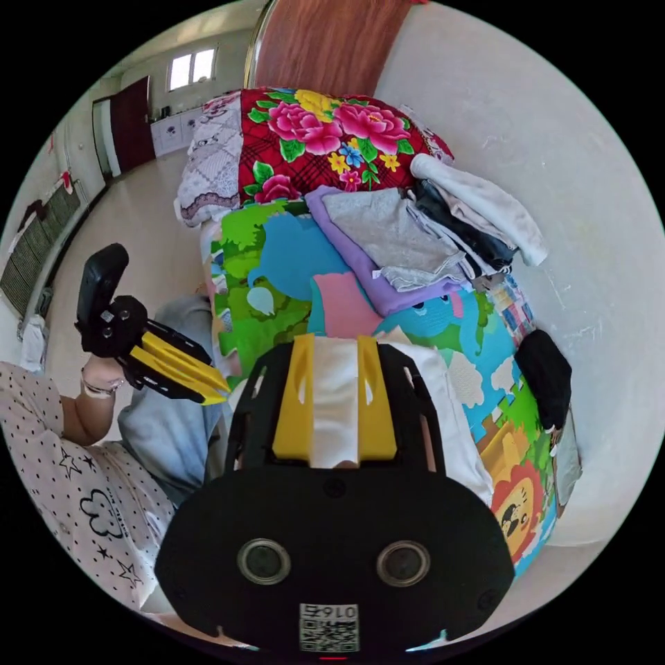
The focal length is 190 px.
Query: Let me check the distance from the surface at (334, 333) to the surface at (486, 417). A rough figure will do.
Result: roughly 38 cm
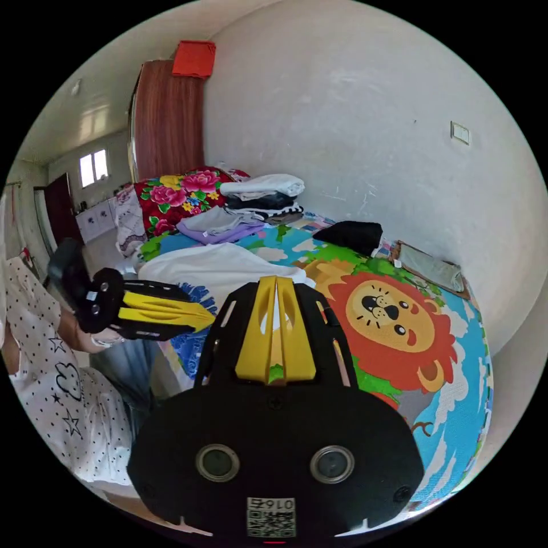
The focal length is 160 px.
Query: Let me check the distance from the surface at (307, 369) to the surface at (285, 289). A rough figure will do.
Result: roughly 5 cm
